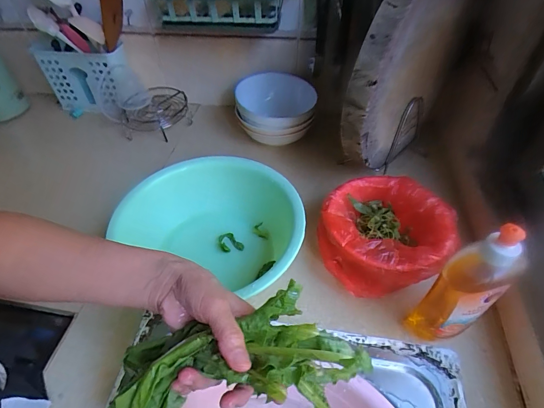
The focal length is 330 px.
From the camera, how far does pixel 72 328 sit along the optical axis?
0.46 m

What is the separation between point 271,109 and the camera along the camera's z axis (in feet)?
2.55

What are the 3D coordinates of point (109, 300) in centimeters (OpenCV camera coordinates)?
(-15.5, 9.2, 30.6)

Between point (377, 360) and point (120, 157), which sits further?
point (120, 157)

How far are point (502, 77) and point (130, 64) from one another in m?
0.78

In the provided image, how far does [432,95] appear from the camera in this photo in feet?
2.01

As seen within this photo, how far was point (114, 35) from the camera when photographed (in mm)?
710

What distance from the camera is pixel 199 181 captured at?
55.5 cm

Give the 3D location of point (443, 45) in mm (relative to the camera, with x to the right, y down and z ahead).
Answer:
(295, -273, 578)

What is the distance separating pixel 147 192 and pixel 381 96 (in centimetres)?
39.9

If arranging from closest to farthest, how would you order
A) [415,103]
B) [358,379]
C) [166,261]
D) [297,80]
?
[166,261] < [358,379] < [415,103] < [297,80]

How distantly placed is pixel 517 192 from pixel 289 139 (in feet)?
1.31

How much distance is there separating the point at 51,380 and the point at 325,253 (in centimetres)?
39.9

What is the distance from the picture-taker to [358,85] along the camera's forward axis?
459mm

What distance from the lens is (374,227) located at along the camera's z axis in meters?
0.50

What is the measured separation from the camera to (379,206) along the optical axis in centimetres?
54.1

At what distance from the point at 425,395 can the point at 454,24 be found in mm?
568

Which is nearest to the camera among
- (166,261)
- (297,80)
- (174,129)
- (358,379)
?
(166,261)

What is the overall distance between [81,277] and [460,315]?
1.344 feet

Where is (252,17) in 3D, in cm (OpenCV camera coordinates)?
(-3.7, -34.7, 61.9)

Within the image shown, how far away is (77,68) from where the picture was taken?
0.79 metres

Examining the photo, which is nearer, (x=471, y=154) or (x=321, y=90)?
(x=471, y=154)

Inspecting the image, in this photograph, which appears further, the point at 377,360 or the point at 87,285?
the point at 377,360
